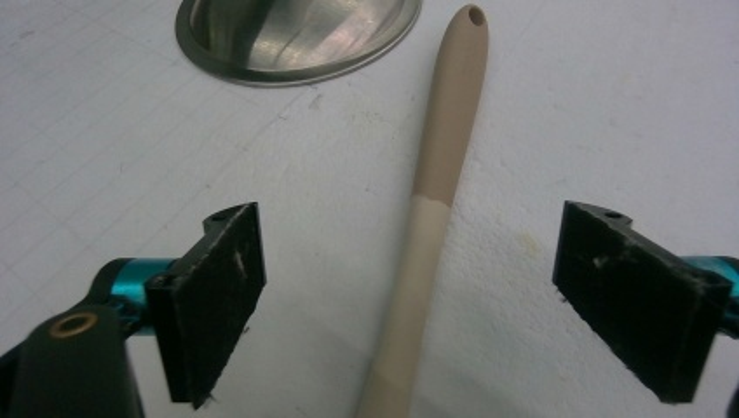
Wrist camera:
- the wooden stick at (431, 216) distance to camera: 0.144 meters
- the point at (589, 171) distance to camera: 0.153 meters
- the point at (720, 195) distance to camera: 0.143 meters
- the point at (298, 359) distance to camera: 0.124 meters
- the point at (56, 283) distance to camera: 0.146 meters
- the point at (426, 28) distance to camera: 0.209 meters
